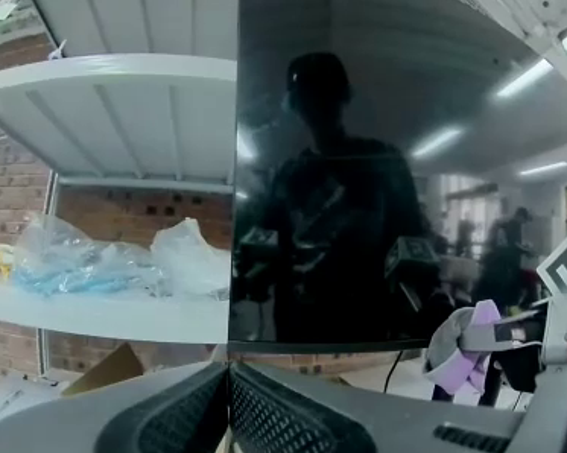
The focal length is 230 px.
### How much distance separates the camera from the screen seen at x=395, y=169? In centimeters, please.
29.1

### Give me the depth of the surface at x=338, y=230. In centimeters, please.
27.4

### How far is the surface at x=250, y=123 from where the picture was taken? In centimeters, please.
26.7

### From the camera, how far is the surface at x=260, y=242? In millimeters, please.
257

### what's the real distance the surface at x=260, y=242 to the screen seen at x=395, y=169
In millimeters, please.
195

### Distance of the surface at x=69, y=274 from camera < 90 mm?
no

